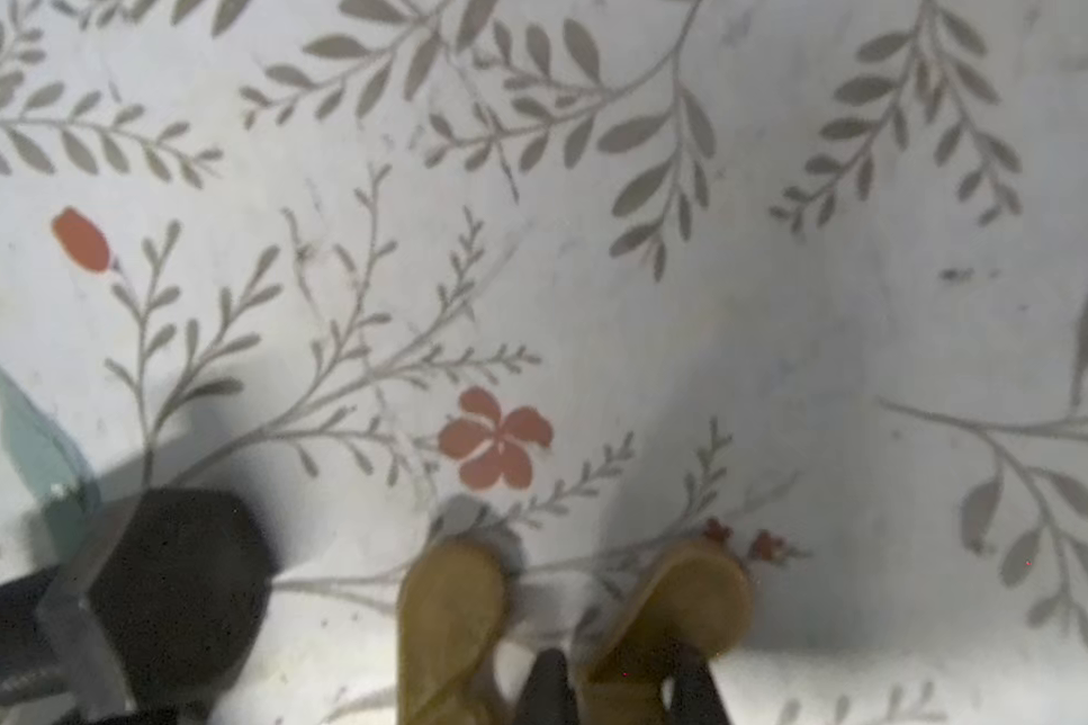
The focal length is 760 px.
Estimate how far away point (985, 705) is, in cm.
9.9
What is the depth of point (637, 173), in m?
0.10
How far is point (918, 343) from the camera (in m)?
0.09
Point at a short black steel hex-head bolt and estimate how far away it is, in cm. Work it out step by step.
Pixel: (126, 626)
Edge pixels: (71, 555), (176, 706)
Size in the image = √((176 − 71)² + (706 − 555)²) = 184 px
Real size ≈ 2.1 cm
Distance from the camera = focal length × real size ÷ size in the image = 760 × 2.1 ÷ 184 = 8.7 cm
